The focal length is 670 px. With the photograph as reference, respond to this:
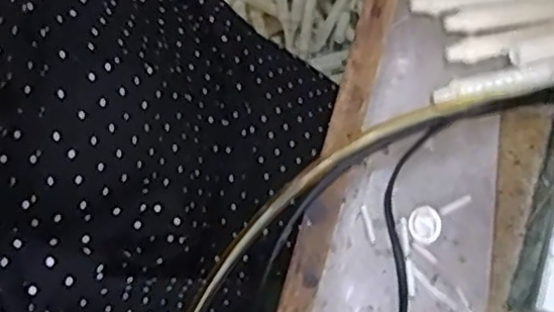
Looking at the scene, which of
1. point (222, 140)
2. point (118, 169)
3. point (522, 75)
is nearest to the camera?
point (118, 169)

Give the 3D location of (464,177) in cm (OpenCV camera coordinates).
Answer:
(11.0, 1.2, 38.9)

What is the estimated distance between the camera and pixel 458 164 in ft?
1.285

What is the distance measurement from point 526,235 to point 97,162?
0.239 metres

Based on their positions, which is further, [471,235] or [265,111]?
[265,111]

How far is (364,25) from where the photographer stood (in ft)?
1.284

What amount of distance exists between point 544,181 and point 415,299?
10.3 centimetres

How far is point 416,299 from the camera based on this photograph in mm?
374

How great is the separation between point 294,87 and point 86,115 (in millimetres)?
222

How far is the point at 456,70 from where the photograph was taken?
398 mm

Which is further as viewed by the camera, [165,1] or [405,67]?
[165,1]

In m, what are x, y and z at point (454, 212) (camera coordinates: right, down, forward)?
(0.103, 0.033, 0.384)

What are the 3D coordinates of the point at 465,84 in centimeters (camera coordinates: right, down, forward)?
(11.1, -4.2, 38.8)

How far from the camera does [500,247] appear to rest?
1.245 feet

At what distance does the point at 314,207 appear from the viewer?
366 mm

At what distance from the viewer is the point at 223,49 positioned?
475mm

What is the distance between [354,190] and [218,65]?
0.142m

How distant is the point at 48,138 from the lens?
30.2cm

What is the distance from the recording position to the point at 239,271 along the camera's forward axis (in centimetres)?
47.2

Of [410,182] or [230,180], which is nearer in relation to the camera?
[410,182]

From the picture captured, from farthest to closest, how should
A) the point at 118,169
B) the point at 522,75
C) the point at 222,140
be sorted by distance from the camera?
the point at 222,140, the point at 522,75, the point at 118,169

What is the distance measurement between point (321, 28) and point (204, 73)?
0.473 meters
